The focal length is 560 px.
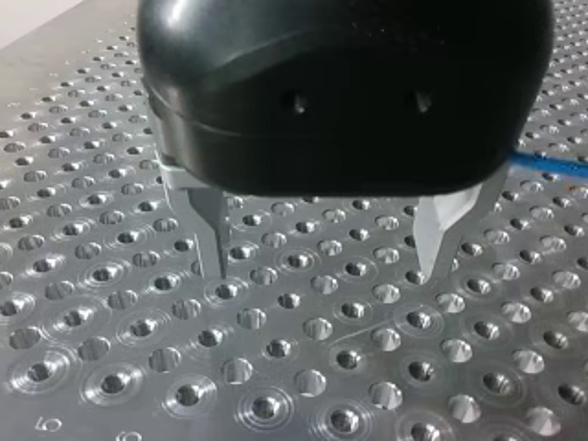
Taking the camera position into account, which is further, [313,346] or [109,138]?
[109,138]

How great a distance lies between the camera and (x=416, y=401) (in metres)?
0.15

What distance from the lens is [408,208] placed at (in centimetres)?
22.1

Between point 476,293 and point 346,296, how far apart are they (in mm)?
43

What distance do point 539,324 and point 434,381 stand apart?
4.4 centimetres

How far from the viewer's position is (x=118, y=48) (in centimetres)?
34.6

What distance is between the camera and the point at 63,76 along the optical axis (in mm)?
307

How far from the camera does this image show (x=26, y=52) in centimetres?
33.4

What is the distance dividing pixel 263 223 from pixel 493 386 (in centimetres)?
9.6

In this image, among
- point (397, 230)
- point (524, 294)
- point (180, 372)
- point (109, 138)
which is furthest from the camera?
point (109, 138)

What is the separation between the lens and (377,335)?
164 mm

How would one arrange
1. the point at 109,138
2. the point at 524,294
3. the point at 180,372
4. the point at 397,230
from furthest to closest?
the point at 109,138
the point at 397,230
the point at 524,294
the point at 180,372

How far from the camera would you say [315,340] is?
0.528 feet

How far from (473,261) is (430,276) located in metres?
0.03

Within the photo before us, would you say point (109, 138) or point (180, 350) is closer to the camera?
point (180, 350)

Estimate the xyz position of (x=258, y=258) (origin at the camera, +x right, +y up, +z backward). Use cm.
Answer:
(-1.2, -1.3, -19.0)

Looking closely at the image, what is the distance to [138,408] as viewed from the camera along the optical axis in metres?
0.14

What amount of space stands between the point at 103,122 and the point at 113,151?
1.15 inches

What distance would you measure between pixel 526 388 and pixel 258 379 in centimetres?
7.3

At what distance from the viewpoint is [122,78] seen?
0.31 meters

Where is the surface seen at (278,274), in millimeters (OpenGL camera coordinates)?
(-5, -18, -184)

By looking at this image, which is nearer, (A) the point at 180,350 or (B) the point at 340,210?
(A) the point at 180,350

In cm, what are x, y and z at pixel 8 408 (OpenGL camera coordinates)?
(-7.1, -4.7, -13.6)
